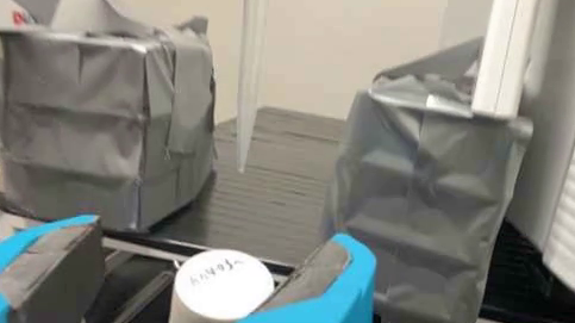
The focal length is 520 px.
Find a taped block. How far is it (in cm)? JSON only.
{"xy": [429, 222], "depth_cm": 26.0}
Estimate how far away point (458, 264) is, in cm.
26.5
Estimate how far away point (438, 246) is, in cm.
26.4
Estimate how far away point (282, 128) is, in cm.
70.7
